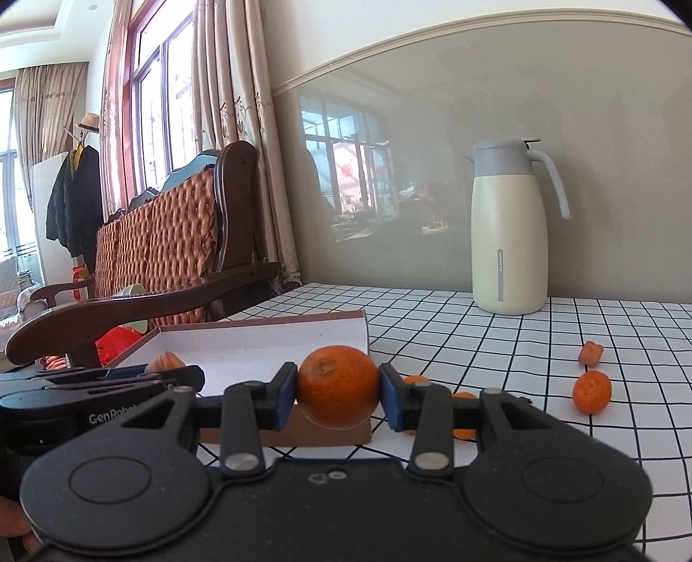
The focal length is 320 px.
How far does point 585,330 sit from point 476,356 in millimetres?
182

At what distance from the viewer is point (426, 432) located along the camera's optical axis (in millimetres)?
68

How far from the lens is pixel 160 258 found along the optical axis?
0.932 m

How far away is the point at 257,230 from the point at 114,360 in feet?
1.849

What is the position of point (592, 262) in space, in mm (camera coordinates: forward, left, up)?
(448, -459, 56)

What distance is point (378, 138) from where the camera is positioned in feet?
2.113

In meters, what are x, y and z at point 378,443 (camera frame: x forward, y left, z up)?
(0.244, -0.033, -0.123)

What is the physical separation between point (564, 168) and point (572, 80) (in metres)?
0.179

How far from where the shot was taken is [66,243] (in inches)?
66.06

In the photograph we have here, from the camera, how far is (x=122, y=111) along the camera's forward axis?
1.522 m

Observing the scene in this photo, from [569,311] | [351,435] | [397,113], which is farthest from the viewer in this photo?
[397,113]

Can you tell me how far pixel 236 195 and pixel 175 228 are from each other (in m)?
0.264

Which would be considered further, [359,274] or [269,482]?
[359,274]

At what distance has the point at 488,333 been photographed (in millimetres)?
408

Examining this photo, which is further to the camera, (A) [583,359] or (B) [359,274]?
(B) [359,274]

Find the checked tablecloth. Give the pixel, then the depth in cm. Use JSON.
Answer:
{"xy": [519, 346], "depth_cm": 35.6}

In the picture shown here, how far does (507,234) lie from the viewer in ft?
1.377

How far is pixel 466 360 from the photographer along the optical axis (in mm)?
350
